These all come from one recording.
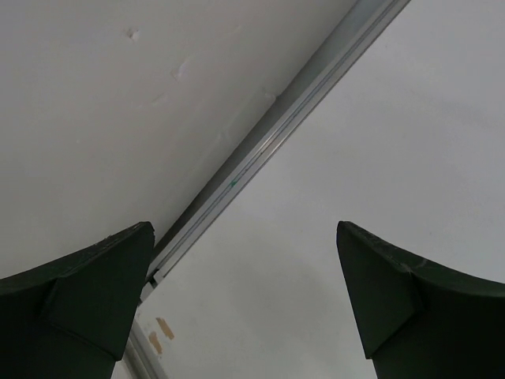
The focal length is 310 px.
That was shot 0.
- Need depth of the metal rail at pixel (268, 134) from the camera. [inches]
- Around 15.0 in.
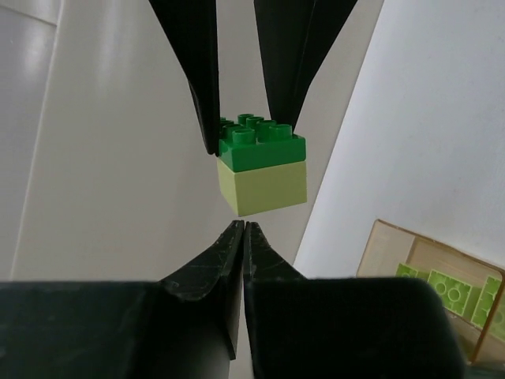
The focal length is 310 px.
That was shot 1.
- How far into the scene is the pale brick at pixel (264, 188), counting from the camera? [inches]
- Roughly 4.9 in.
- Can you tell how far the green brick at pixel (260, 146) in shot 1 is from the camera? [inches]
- I'd say 4.7 in.
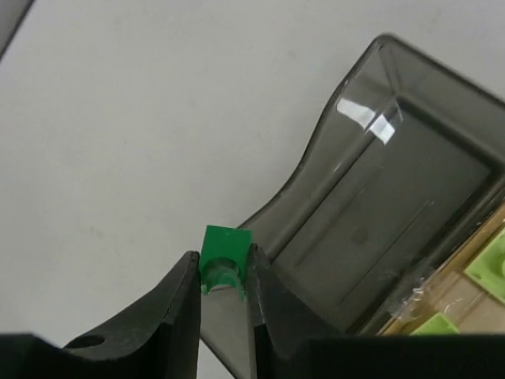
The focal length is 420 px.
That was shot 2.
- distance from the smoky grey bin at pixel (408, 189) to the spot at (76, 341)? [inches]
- Just about 7.7 in.
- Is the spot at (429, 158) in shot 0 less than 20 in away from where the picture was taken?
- yes
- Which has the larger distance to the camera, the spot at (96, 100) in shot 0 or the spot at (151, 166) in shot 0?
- Probably the spot at (151, 166) in shot 0.
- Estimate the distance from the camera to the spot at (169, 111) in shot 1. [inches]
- Close to 21.9 in.
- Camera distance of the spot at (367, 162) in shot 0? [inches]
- 12.3 in from the camera.
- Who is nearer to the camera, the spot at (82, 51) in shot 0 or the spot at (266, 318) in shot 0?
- The spot at (82, 51) in shot 0 is the nearer one.
